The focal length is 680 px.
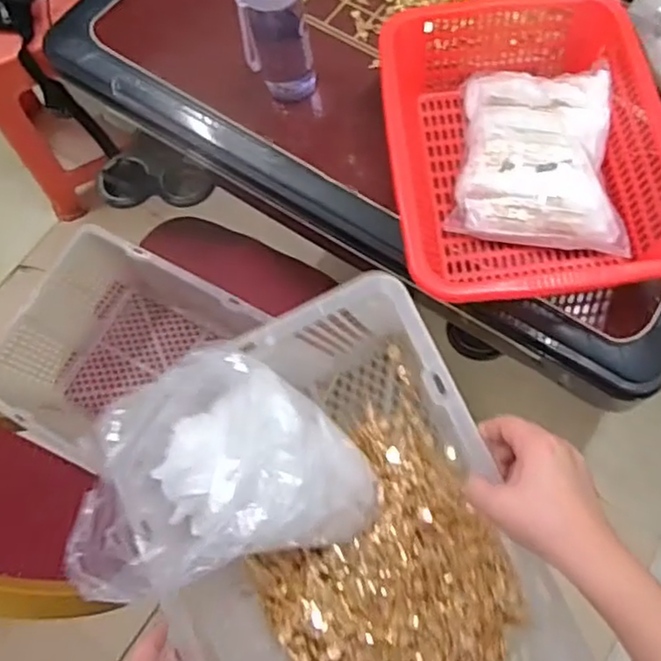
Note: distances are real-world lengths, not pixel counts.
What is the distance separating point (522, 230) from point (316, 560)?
0.427 metres

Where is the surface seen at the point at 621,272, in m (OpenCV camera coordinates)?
(0.302, -0.062, 0.659)

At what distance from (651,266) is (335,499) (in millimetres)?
384

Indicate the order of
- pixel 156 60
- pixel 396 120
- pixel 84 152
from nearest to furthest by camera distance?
1. pixel 396 120
2. pixel 156 60
3. pixel 84 152

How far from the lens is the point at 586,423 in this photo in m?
1.440

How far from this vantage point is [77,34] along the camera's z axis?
1006 mm

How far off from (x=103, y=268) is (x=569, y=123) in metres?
0.784

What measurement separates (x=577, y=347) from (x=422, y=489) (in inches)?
10.31

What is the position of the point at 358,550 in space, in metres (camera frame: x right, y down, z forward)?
(0.035, 0.208, 0.680)

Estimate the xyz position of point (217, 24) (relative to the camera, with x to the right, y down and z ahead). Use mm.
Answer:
(-156, -451, 969)

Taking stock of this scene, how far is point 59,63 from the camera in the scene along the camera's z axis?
3.313 ft

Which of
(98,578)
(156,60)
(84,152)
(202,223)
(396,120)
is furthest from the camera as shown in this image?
(84,152)

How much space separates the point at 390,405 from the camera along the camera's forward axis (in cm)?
73.1

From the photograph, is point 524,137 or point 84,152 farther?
point 84,152

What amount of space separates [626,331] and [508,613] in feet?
1.100

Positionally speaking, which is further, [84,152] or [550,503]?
[84,152]

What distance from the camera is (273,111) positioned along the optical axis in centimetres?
91.9

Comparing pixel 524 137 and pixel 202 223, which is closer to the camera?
pixel 524 137

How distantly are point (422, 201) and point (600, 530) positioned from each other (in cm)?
48.5

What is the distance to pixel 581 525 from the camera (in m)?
0.445

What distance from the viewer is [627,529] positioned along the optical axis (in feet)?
4.620

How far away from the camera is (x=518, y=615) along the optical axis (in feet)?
2.258

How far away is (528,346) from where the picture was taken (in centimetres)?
85.2
